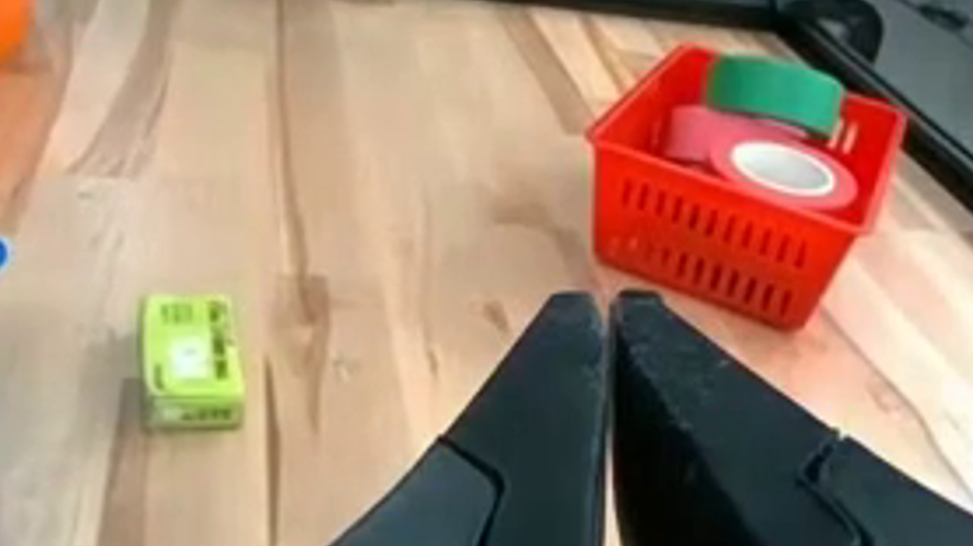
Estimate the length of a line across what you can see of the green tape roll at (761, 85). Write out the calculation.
True span ≈ 5.9 cm
Edges: (713, 75), (838, 108)
Span in the image = √((838 − 713)² + (108 − 75)²) = 129 px
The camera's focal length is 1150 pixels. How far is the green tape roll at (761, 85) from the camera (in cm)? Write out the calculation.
Depth = focal length × true span / span in the image = 1150 × 5.9 / 129 = 52.6 cm
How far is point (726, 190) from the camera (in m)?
0.444
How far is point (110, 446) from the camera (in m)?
0.331
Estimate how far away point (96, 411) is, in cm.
34.3
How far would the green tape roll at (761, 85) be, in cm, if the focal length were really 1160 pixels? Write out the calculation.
Depth = focal length × true span / span in the image = 1160 × 5.9 / 129 = 53.1 cm
